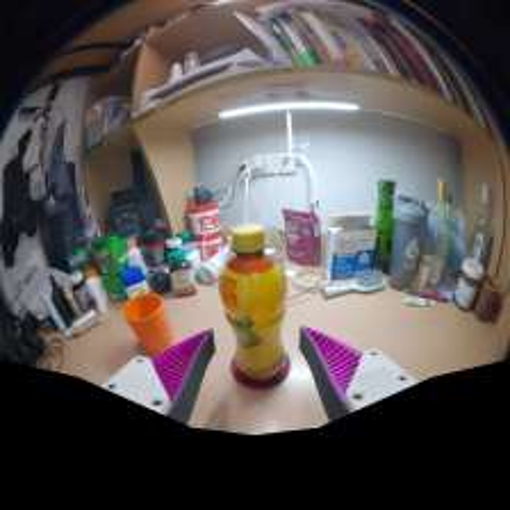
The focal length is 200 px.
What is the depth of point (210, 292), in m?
0.469
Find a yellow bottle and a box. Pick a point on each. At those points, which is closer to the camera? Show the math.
Yellow bottle: pixel (251, 285), depth ≈ 15.1 cm
Box: pixel (351, 237), depth ≈ 42.8 cm
Compare the depths: 15.1 < 42.8
Answer: yellow bottle
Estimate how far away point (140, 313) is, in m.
0.295
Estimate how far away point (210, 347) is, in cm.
13.9
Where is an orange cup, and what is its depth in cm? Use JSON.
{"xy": [153, 333], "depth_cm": 25.8}
